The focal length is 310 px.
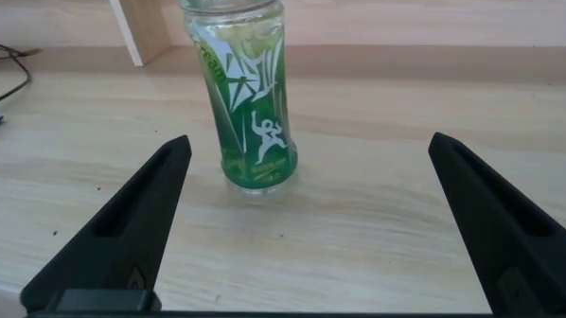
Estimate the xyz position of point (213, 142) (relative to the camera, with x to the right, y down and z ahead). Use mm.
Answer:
(-81, -19, 365)

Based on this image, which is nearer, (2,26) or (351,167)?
(351,167)

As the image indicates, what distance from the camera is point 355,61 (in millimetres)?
490

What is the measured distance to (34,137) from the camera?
41.5cm

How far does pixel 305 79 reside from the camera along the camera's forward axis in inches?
18.24

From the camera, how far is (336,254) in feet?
0.777

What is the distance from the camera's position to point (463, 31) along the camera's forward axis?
0.487 metres

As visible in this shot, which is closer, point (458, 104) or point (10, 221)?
point (10, 221)

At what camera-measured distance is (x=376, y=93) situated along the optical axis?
0.412 m

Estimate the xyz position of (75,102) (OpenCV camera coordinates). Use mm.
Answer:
(-324, -88, 486)

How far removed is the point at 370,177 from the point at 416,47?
1.064 ft

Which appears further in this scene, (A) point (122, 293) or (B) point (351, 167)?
(B) point (351, 167)

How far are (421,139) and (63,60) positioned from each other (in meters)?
0.707

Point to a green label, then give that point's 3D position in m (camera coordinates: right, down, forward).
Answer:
(248, 91), at (-0.023, -0.045, 0.208)

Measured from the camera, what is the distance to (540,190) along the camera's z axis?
26.4 centimetres

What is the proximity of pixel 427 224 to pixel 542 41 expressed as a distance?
439 mm

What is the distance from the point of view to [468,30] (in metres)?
0.484

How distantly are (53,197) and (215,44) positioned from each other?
259 mm
